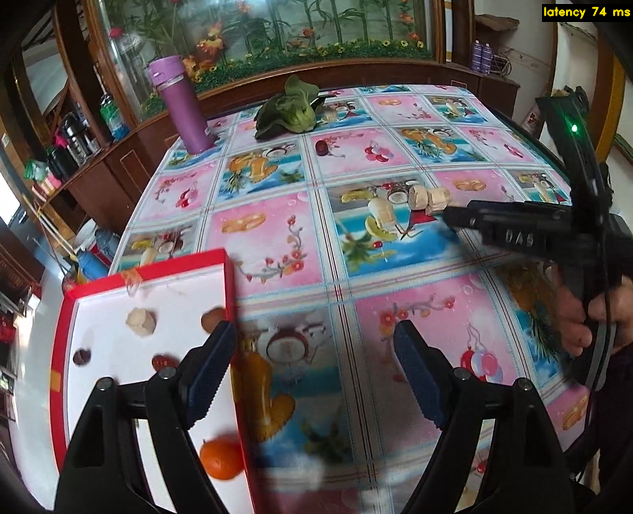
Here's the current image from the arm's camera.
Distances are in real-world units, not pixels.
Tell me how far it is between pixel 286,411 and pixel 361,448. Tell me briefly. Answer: Looks like 6.0 centimeters.
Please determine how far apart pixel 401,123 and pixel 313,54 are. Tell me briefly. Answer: That's roughly 96.4 centimeters.
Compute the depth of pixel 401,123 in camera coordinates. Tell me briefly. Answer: Pixel 401,123 sits about 37.5 centimeters away.
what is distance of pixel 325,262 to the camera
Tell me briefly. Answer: Depth: 22.2 centimeters.
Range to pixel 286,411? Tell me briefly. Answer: Pixel 286,411 sits about 15.1 centimeters away.
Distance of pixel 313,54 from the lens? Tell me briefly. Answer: I'd estimate 90.2 centimeters.
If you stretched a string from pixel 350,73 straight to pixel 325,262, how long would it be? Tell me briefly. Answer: My estimate is 121.5 centimeters.
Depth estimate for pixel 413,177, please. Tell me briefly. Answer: I'd say 27.5 centimeters.
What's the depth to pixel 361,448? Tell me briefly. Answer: It's about 12.8 centimeters away.
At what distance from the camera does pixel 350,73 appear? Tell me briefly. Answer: Looks like 95.8 centimeters.
